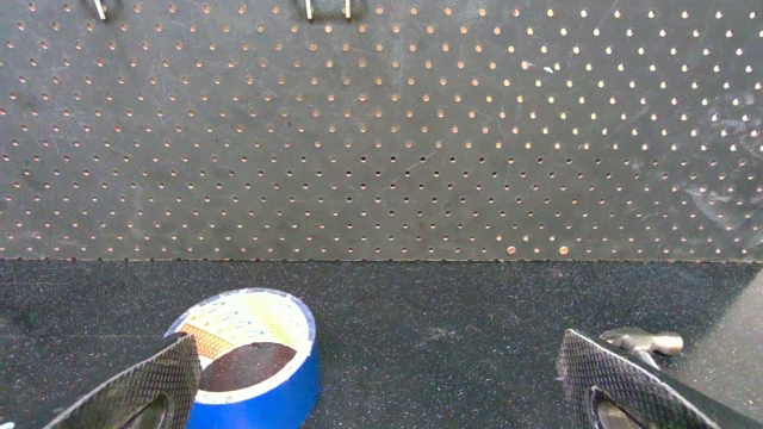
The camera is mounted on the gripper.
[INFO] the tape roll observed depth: 11 inches
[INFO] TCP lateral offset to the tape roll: 4 inches to the left
